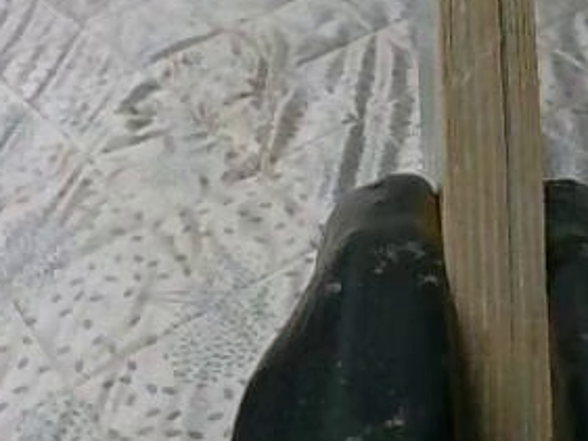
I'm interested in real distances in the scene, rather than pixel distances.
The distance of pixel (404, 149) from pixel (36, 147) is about 287 mm.
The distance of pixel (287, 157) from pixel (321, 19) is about 197 mm.
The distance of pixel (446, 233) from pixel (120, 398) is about 470 mm.
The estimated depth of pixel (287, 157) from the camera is 647 mm.
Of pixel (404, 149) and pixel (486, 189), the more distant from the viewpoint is pixel (404, 149).
